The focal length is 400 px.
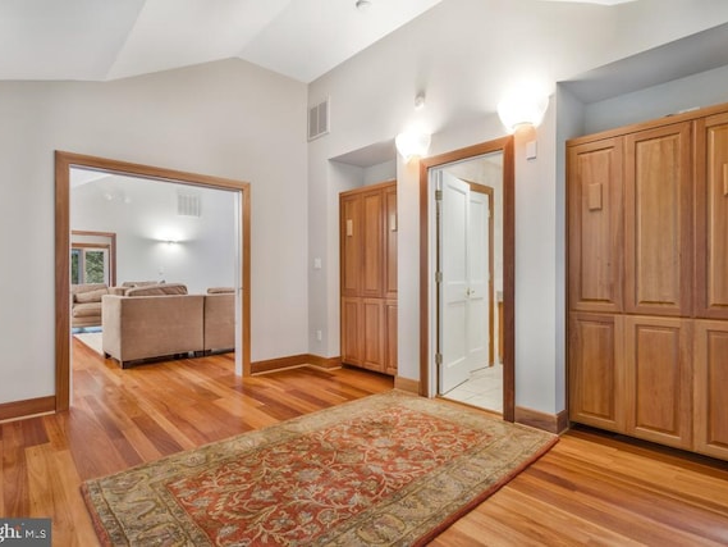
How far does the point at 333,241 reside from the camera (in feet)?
15.5

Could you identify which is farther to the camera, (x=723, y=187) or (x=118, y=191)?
(x=118, y=191)

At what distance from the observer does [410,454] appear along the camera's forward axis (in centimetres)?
244

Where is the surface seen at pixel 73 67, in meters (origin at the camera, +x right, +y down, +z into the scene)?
(-2.20, -1.56, 3.08)

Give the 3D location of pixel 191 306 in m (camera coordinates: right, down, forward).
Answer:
(-2.25, 0.43, 5.26)

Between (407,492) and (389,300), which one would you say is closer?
(407,492)

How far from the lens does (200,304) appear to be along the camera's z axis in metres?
5.34

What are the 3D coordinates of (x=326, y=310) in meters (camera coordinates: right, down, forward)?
(-0.43, 0.44, 4.70)

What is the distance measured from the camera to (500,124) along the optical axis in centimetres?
304

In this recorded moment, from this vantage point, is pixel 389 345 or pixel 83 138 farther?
pixel 389 345

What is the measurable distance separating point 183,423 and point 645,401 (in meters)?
3.20

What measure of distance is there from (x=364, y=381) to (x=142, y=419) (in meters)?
2.01

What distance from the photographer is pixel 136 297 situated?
4.88 m

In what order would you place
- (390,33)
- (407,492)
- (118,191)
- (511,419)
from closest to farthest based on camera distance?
(407,492) < (511,419) < (390,33) < (118,191)

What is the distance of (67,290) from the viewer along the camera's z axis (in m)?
3.34

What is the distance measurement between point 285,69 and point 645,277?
4.11m

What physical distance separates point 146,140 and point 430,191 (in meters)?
2.67

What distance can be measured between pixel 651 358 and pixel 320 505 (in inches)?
86.0

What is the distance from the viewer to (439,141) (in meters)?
3.45

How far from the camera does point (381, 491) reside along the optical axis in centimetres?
202

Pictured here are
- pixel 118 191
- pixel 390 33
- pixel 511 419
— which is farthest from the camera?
pixel 118 191

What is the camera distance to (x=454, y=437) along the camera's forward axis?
2673 mm

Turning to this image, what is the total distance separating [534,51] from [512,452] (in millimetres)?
2712
